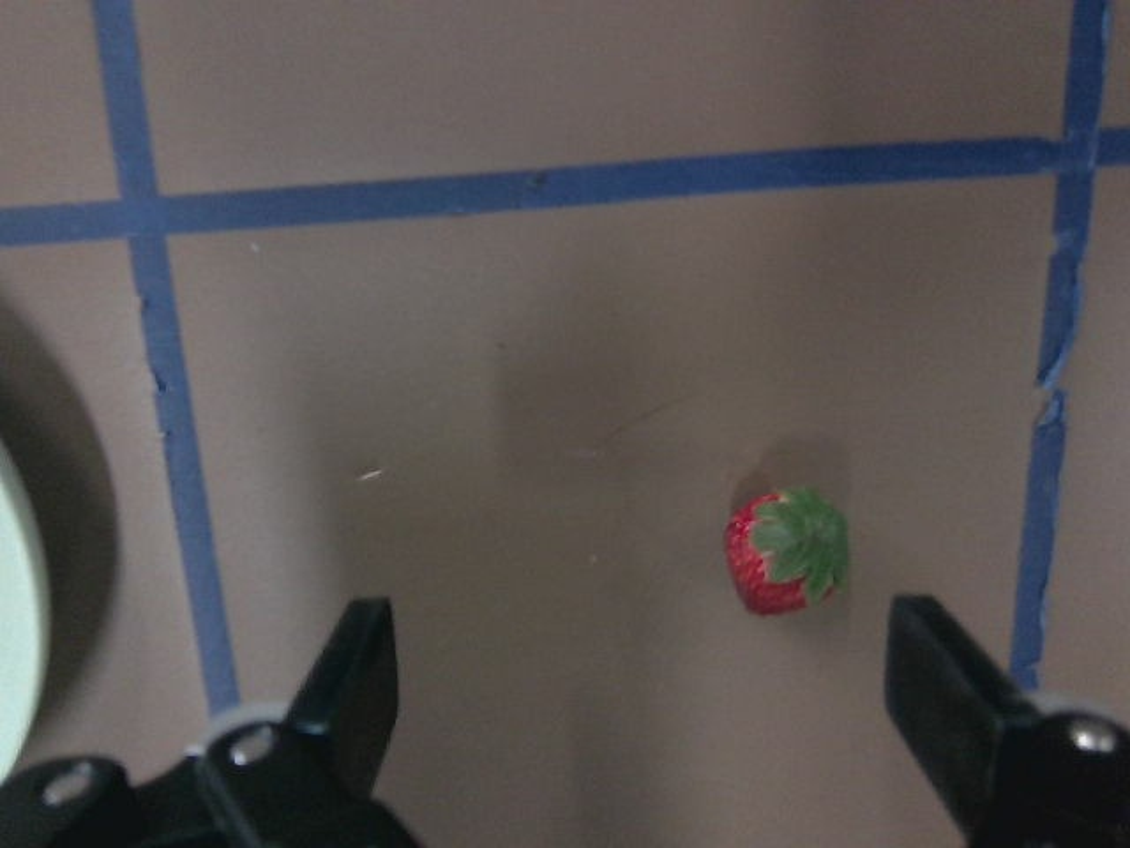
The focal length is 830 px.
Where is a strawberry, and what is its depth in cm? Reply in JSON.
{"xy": [786, 539], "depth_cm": 22.5}
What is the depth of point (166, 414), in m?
0.220
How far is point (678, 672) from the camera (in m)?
0.245
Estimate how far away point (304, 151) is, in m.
0.205
